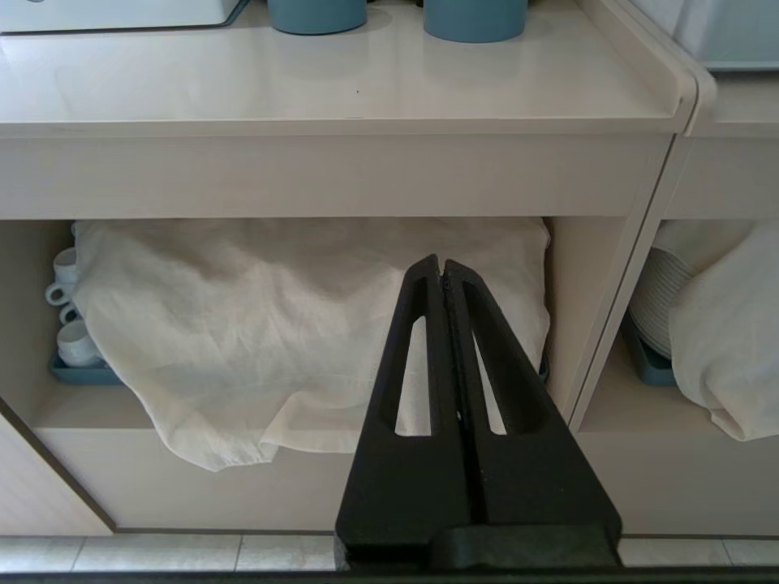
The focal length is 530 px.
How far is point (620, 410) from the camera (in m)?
0.821
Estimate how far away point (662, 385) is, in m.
0.851
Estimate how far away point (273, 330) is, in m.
0.774
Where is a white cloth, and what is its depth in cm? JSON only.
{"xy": [238, 307], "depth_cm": 76.5}
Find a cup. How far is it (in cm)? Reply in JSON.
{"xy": [79, 354], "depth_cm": 83.6}
